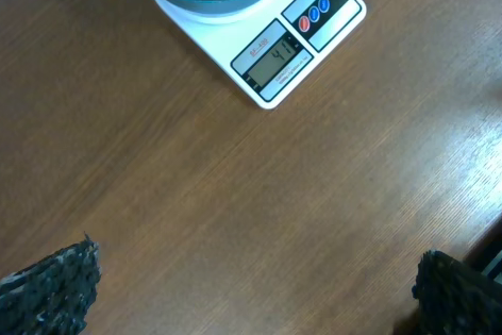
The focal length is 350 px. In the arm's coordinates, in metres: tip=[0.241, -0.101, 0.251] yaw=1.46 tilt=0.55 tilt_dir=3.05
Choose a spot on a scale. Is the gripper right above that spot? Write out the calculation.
Scale: at (273, 53)
Going straight down, the gripper lands at: (264, 201)
Offset right in the image: about 0.008 m
Offset up in the image: about 0.149 m
Image right, in the arm's axes = (cos(yaw), sin(yaw)) = (cos(1.46), sin(1.46)) = (0.111, 0.994)
Image up, in the arm's axes = (-sin(yaw), cos(yaw)) = (-0.994, 0.111)
Move = offset right * image right + offset up * image up = 0.008 * (0.111, 0.994) + 0.149 * (-0.994, 0.111) = (-0.147, 0.024) m
New position = tip + move = (0.241, -0.101) + (-0.147, 0.024) = (0.094, -0.077) m
Distance to move = sqrt((-0.147)^2 + 0.024^2) = 0.149 m
Lined up (within 0.02 m)? 0.149 >= 0.02, so no
